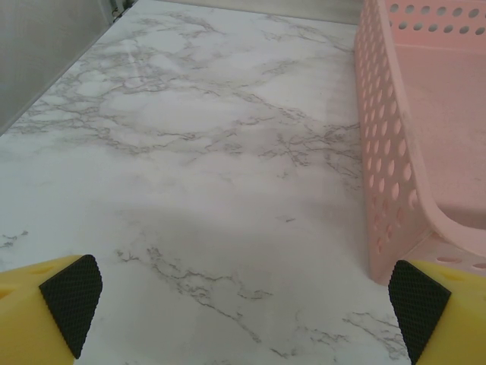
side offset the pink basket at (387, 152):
75 millimetres to the right
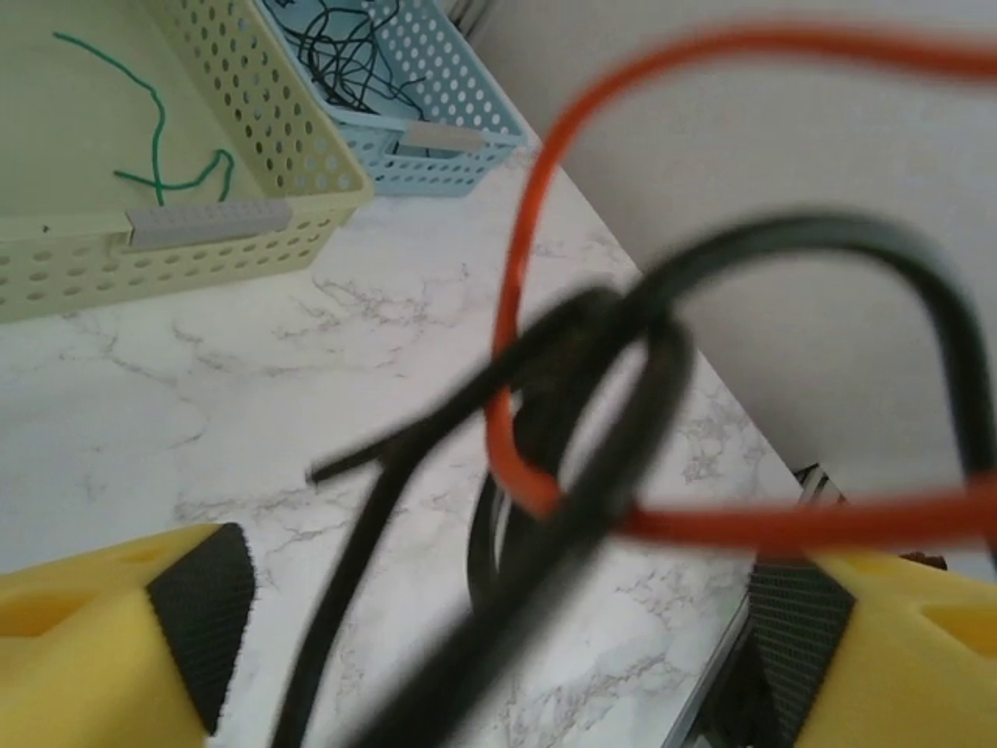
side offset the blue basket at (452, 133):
41 millimetres to the left
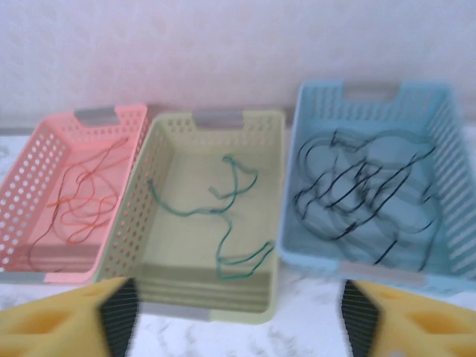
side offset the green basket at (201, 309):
39 millimetres to the left
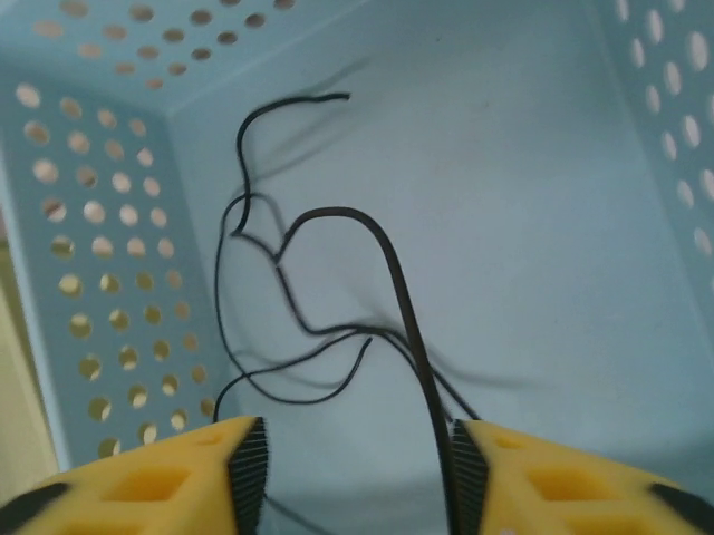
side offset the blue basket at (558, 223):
71 millimetres to the right
